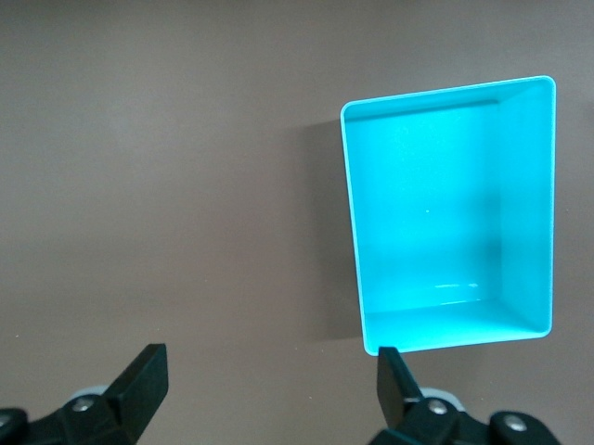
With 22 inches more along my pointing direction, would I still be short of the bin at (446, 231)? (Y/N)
N
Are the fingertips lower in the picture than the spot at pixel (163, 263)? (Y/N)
Y
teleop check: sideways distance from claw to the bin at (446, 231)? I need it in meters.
right by 0.234 meters
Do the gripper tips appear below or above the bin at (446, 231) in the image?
below
